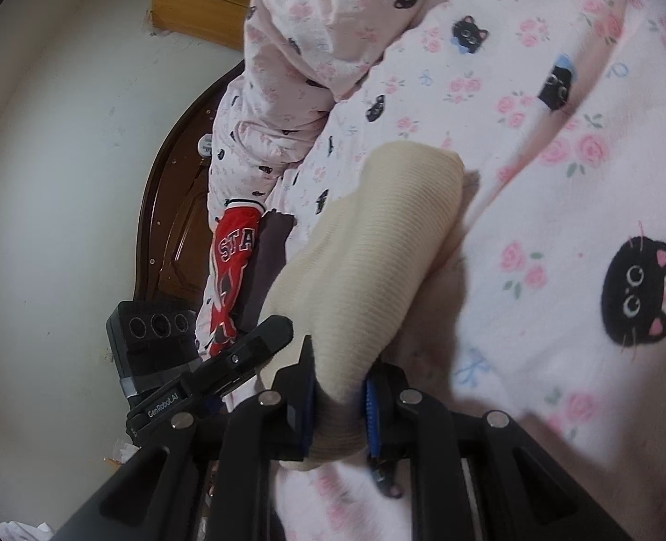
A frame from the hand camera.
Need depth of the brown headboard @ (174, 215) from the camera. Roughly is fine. 1.39 metres.
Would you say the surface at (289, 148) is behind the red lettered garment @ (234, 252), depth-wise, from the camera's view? Yes.
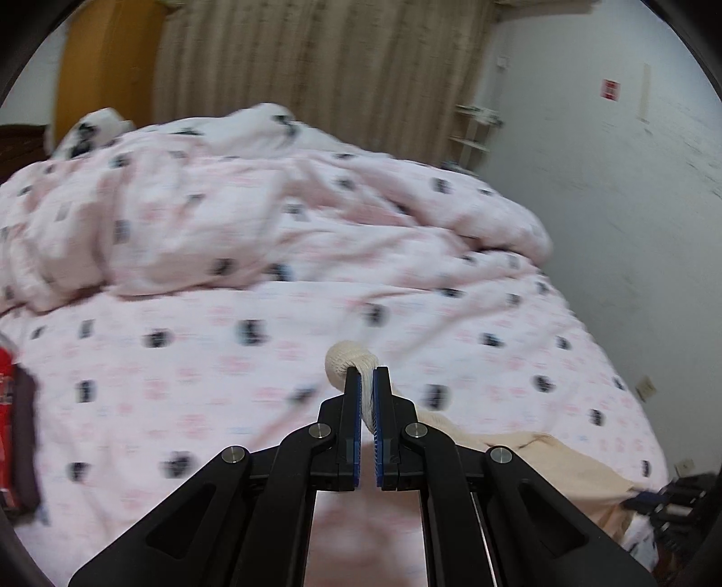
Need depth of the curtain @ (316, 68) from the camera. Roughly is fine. 1.29 metres.
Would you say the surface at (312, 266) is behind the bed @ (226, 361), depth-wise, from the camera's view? Yes.
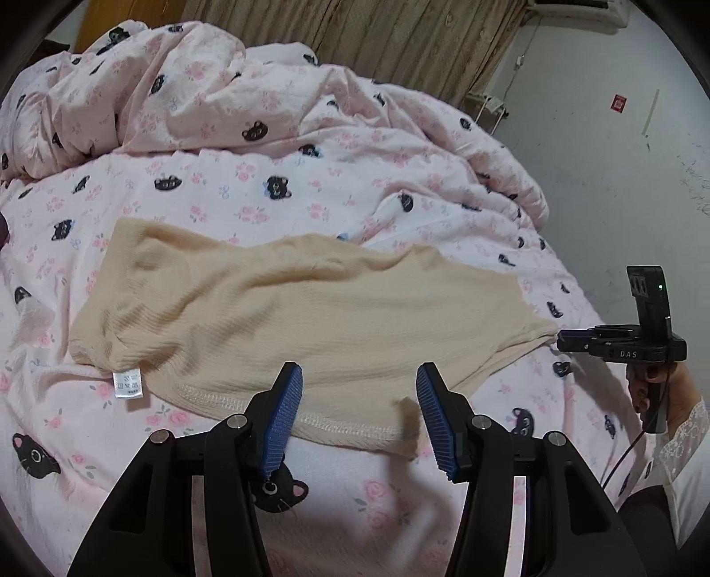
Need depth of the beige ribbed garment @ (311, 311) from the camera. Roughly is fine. 0.17 metres.
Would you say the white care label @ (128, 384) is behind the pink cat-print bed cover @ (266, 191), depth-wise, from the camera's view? No.
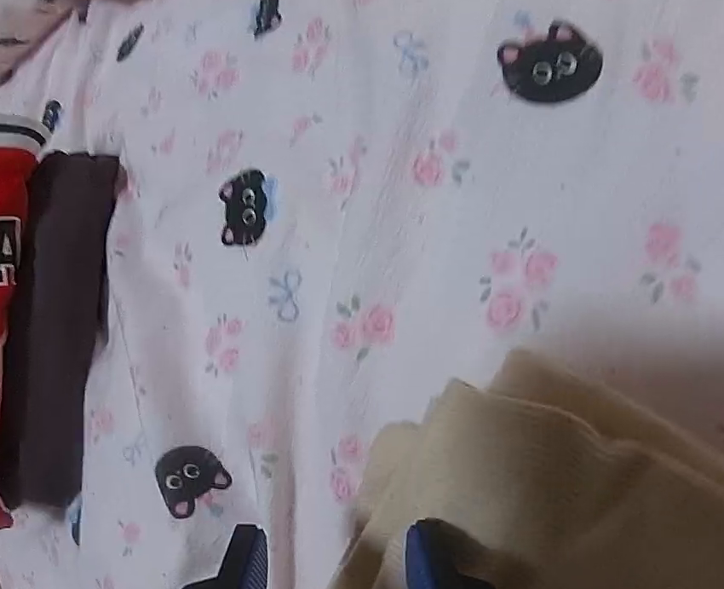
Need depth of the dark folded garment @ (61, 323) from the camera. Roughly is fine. 0.24 metres.
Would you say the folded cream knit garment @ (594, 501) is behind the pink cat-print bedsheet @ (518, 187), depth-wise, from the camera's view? No.
